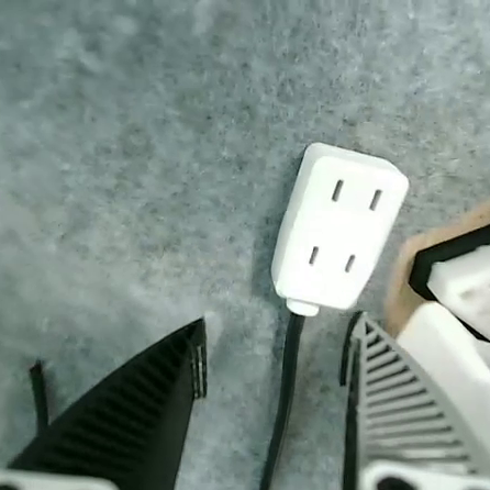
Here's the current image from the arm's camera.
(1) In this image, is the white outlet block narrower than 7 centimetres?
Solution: yep
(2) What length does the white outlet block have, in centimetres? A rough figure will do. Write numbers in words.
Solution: six centimetres
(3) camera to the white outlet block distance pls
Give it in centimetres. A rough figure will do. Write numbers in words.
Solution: fifteen centimetres
